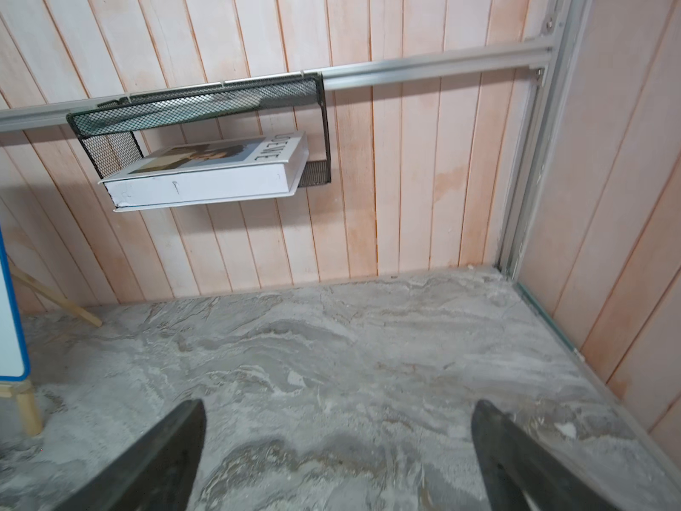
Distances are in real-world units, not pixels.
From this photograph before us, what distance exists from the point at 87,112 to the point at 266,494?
496 millimetres

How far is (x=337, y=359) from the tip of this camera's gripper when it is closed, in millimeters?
398

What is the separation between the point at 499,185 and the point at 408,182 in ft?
0.57

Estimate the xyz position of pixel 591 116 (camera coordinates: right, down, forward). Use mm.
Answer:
(373, -193, 425)

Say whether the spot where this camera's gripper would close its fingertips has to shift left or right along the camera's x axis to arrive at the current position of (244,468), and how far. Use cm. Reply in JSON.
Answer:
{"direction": "left", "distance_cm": 12.1}

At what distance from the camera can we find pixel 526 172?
53.0 cm

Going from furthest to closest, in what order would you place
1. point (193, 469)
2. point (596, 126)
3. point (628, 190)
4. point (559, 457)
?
point (596, 126)
point (628, 190)
point (559, 457)
point (193, 469)

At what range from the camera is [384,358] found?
47.1 centimetres

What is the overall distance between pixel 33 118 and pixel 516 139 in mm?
825

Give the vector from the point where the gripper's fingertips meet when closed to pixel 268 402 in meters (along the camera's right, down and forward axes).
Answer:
(-0.108, 0.155, 0.332)

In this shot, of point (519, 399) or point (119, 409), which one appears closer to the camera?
point (519, 399)

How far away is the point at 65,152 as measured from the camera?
0.51m

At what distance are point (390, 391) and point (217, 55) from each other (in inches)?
21.45

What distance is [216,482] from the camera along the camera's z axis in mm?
350

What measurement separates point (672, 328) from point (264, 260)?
0.64 meters

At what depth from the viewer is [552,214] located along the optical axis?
52.6 centimetres

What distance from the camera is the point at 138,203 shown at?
15.34 inches

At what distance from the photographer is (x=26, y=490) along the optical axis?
1.195 feet

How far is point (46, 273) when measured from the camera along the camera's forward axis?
628 mm

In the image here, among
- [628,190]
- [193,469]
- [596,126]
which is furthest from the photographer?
[596,126]

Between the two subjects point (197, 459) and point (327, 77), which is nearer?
point (197, 459)

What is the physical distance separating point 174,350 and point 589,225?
0.74m

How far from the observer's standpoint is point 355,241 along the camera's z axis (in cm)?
60.2

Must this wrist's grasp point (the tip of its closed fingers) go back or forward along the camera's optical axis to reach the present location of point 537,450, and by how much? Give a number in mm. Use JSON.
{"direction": "back", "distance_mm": 27}

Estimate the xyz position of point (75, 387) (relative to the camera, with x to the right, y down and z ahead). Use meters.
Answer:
(-0.452, 0.210, 0.484)

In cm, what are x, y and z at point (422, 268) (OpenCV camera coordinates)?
(18.1, 2.8, 63.5)
